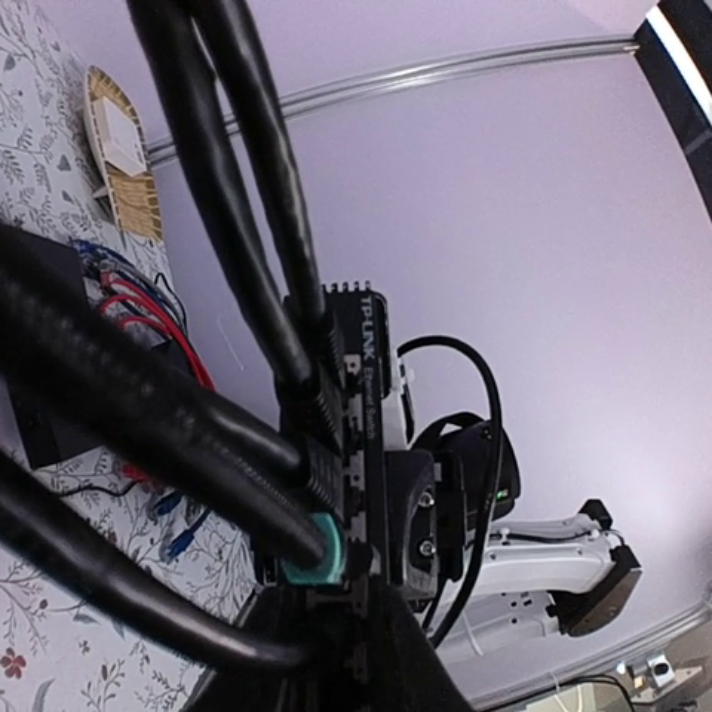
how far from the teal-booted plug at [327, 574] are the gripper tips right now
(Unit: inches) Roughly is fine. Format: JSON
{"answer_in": 1}
